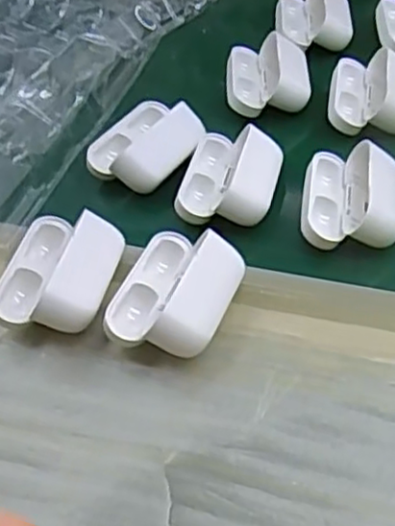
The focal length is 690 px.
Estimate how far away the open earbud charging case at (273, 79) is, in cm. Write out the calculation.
Endpoints: (274, 31), (274, 107)
Actual size ≈ 5.1 cm
Size in the image = 107 − 31 = 76 px
Depth = focal length × actual size ÷ size in the image = 690 × 5.1 ÷ 76 = 46.3 cm
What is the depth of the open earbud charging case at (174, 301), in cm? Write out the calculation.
Endpoints: (211, 228), (150, 343)
Actual size ≈ 6.2 cm
Size in the image = √((211 − 150)² + (343 − 228)²) = 130 px
Depth = focal length × actual size ÷ size in the image = 690 × 6.2 ÷ 130 = 32.9 cm
